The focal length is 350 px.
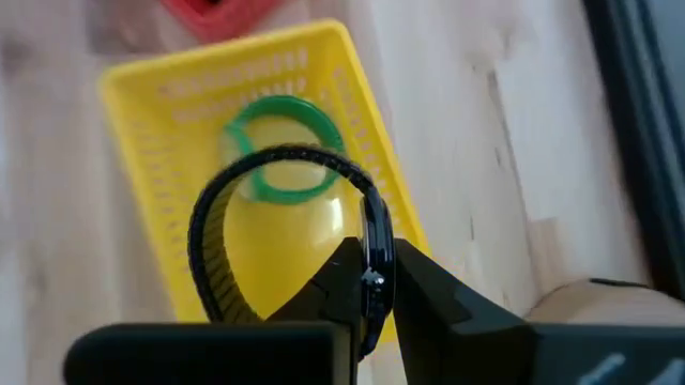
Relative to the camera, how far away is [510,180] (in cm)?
24.8

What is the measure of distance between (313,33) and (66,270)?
17.7 cm

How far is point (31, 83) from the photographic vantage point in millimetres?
189

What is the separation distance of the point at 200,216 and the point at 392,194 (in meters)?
0.101

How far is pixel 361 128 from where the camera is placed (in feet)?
0.596

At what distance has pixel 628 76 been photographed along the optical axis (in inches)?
10.35

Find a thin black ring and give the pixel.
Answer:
(211, 222)

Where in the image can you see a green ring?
[285,105]

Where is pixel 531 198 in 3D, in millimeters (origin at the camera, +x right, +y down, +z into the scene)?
(136, 2, 250)

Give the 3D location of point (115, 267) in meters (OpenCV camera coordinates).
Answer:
(-0.124, 0.039, 0.187)

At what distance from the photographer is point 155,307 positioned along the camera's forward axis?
0.189m

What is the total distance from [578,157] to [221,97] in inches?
10.17

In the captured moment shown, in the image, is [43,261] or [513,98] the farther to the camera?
[513,98]

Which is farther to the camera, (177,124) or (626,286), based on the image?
(626,286)

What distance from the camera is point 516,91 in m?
0.258

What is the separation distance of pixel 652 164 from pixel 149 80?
33.4 centimetres

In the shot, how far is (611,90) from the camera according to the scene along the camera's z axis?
272 mm

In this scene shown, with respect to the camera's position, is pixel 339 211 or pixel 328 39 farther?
pixel 339 211

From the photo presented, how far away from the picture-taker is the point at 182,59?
5.96 inches
